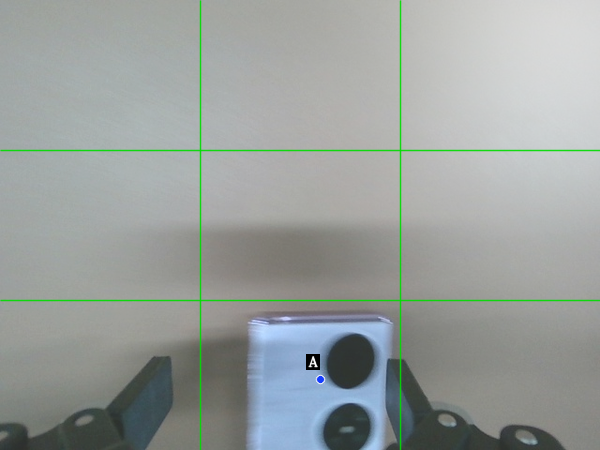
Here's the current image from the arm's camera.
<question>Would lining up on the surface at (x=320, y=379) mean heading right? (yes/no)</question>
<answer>Yes</answer>
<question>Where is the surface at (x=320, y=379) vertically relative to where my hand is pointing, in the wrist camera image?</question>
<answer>1.5 cm down</answer>
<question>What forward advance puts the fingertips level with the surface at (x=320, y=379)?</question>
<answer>1.7 cm</answer>
